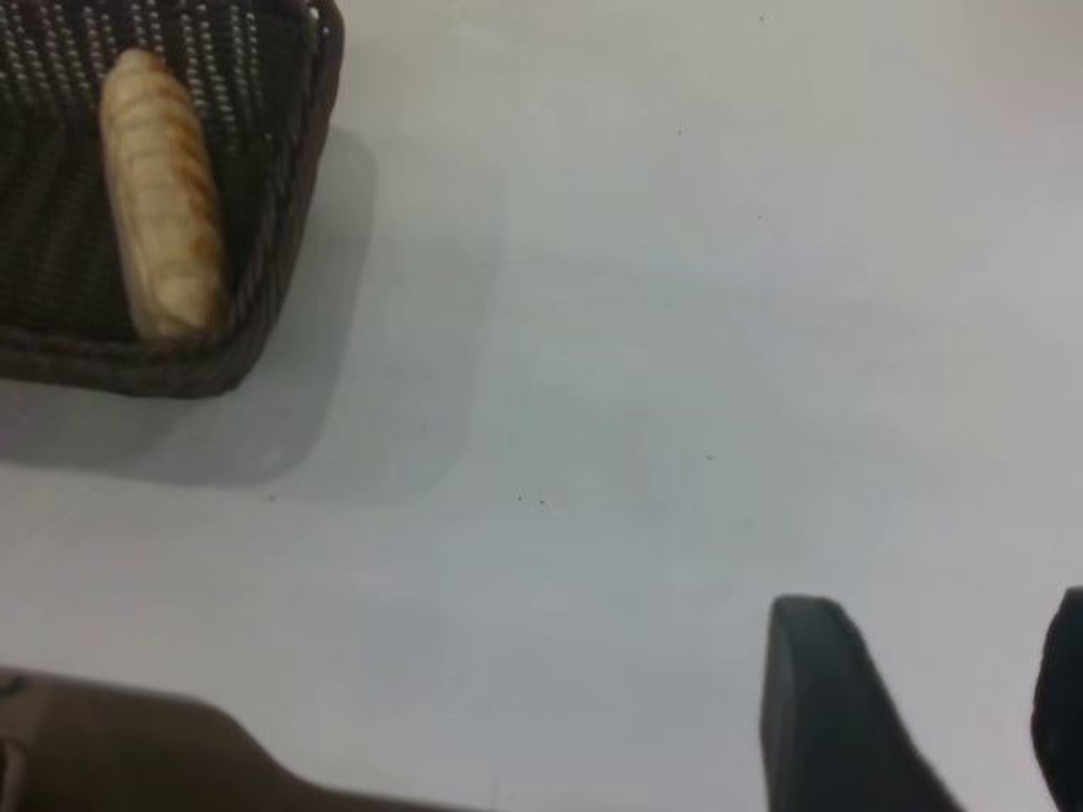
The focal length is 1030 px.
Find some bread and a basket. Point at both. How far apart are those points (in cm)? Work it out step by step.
Bread: at (159, 195), depth ≈ 40.9 cm
Basket: at (269, 256), depth ≈ 38.1 cm
Gap in the image plane ≈ 5.7 cm
Depth gap = 40.9 − 38.1 = 2.8 cm
Straight-line distance = √(gap in the image plane² + depth gap²) = √(5.7² + 2.8²) = 6.4 cm
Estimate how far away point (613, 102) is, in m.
0.548
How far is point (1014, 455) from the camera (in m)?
0.465
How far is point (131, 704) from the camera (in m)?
0.401
